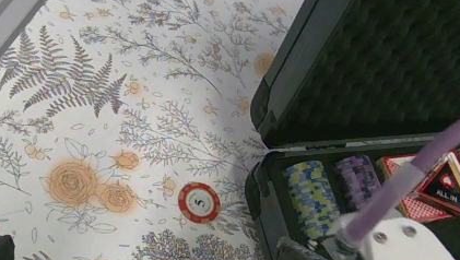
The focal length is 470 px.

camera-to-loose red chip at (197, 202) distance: 43 cm
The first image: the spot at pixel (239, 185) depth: 46 cm
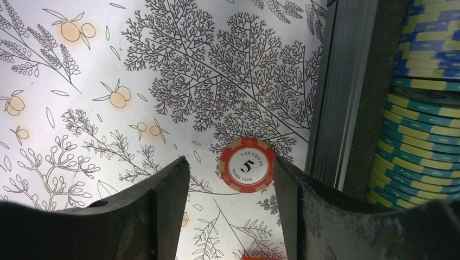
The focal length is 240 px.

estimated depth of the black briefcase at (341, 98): 11 cm
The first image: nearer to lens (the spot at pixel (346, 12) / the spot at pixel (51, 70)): the spot at pixel (346, 12)
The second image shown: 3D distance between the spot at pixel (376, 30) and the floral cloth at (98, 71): 15 cm
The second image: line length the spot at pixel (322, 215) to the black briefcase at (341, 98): 6 cm
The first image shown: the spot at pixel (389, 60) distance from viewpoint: 38 cm
